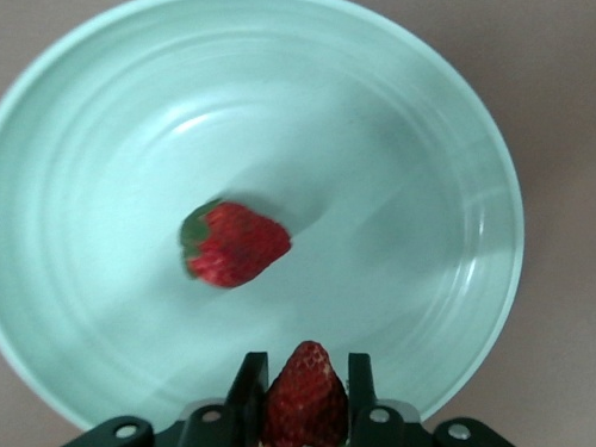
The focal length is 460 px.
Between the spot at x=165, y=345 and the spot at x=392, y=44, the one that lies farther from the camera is the spot at x=165, y=345.
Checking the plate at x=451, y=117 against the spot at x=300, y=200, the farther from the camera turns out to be the spot at x=300, y=200.
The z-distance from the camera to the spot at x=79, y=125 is 16.6 centimeters.
